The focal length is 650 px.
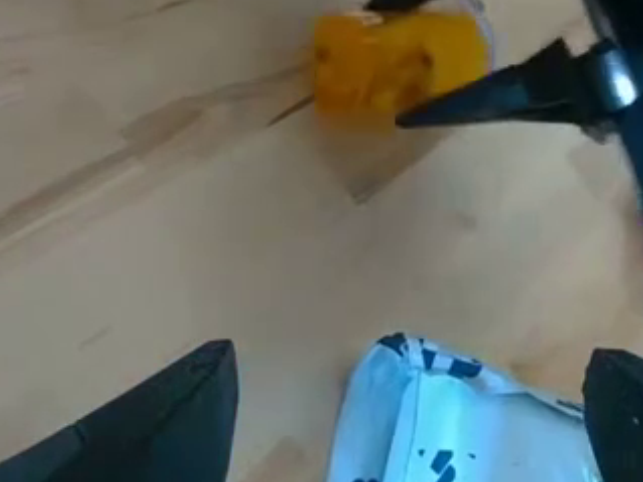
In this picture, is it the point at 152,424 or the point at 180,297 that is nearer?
the point at 152,424

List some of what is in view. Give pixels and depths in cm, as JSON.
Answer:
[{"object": "bottle", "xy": [388, 59], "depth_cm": 24.4}]

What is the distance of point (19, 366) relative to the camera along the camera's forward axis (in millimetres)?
189

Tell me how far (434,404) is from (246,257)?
0.08 m

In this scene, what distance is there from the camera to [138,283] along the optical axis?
21.3 cm

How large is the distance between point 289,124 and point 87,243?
0.10m

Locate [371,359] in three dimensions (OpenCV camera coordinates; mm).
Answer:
(18, 43, 234)

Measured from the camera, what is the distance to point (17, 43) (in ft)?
0.73

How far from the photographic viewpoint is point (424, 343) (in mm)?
214

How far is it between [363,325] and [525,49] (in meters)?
0.22

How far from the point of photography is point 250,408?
8.52 inches

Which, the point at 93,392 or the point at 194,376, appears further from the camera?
the point at 93,392

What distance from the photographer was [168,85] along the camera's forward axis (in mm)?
245

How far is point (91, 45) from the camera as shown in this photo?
23.6 cm

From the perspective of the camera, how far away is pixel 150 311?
8.35 inches

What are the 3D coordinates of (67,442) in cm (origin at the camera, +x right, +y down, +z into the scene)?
(-2.7, 2.2, 7.0)

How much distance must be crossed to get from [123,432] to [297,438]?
0.16 meters

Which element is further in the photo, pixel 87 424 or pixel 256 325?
pixel 256 325
